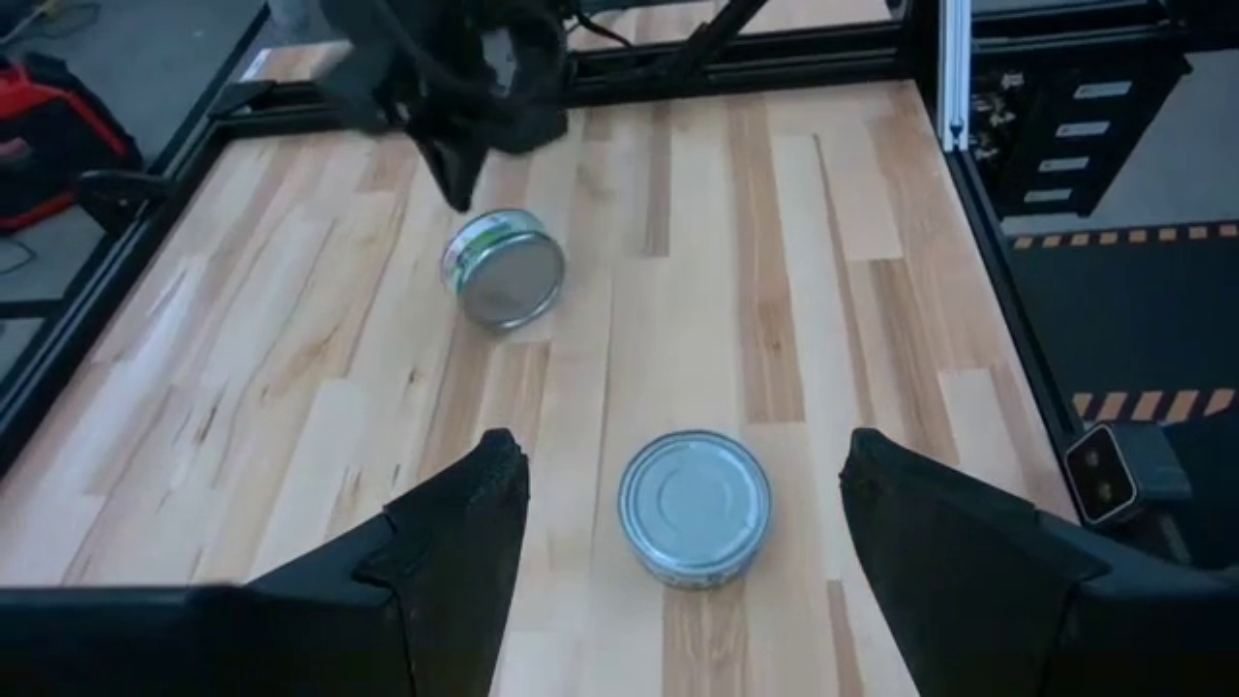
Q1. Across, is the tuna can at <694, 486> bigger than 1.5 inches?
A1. Yes.

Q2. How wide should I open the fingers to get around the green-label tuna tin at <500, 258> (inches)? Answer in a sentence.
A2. I'd put it at 3.1 inches.

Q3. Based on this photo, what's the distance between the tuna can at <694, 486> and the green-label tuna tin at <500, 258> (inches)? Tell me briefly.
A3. Just about 8.3 inches.

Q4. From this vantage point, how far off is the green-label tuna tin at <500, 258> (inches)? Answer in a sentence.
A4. It's 17.4 inches away.

